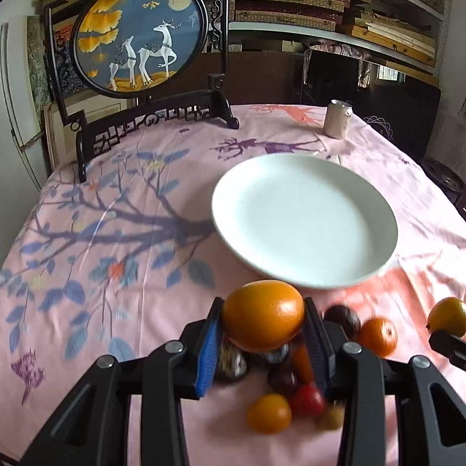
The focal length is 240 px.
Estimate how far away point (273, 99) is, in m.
1.096
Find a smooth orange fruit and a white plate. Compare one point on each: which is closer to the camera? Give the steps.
Smooth orange fruit: pixel (263, 315), depth ≈ 9.5 cm
White plate: pixel (305, 221), depth ≈ 32.2 cm
Depths: 9.5 < 32.2
Closer: smooth orange fruit
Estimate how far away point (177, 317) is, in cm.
22.7
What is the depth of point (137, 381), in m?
0.062
